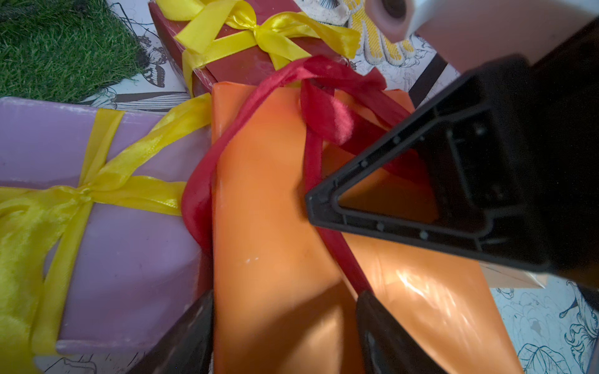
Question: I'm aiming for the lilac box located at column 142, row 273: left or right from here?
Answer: Left.

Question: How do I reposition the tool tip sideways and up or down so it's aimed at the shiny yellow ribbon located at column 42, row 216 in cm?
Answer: Left 12.2 cm, up 2.8 cm.

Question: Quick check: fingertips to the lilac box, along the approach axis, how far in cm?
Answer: 1.6 cm.

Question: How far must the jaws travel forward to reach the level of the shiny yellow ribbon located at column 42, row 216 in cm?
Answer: 2.3 cm.

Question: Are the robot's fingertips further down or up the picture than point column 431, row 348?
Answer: Up.

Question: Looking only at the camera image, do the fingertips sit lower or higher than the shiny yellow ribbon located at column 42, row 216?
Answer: Lower.

